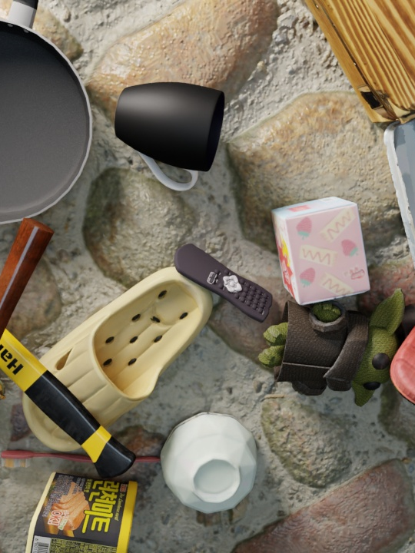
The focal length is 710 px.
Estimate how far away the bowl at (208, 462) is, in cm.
81.0
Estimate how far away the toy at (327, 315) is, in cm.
77.8
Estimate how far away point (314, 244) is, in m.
0.719
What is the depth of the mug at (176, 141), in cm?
73.5
